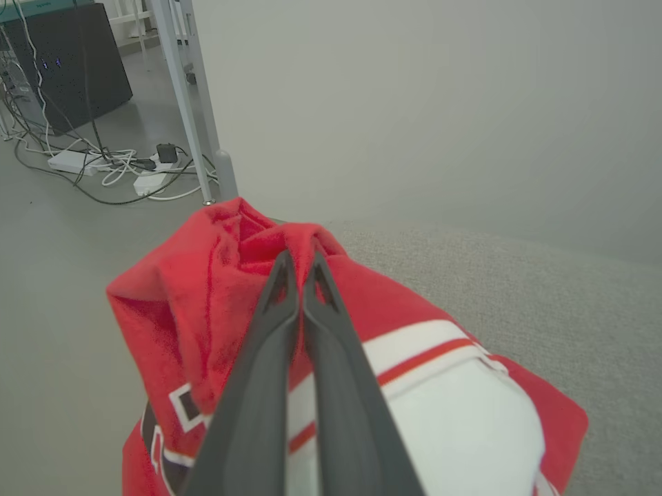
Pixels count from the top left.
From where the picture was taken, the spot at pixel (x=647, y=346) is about 24cm away.
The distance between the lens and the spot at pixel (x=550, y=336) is 25cm.
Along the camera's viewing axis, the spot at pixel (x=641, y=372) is 22cm out.
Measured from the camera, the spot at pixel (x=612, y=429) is 20cm away.
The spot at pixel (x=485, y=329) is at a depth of 25cm.
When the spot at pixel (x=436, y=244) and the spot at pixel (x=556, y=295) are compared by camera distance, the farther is the spot at pixel (x=436, y=244).
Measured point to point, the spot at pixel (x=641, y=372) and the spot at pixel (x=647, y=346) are 3cm apart.
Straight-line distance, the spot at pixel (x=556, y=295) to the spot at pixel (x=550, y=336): 5cm.
